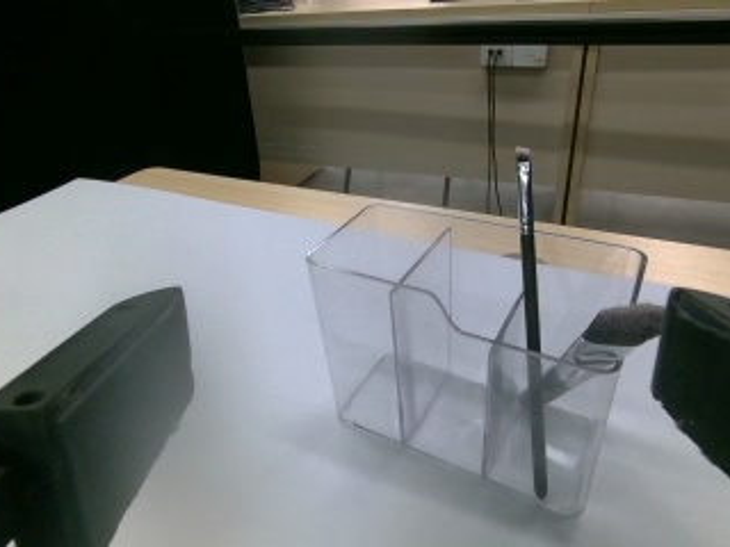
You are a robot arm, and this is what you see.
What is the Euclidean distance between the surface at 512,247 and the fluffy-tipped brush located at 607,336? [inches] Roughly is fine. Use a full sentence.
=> The fluffy-tipped brush located at 607,336 lies at a distance from the surface at 512,247 of about 3in.
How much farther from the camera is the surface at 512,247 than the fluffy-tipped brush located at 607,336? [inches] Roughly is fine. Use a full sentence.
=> Relative to the camera, the surface at 512,247 is deeper than the fluffy-tipped brush located at 607,336 by 3in.
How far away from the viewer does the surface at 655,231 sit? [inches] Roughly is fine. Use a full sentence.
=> The z-distance from the camera to the surface at 655,231 is 64in.
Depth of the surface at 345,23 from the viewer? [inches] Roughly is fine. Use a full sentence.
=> The z-distance from the camera to the surface at 345,23 is 44in.
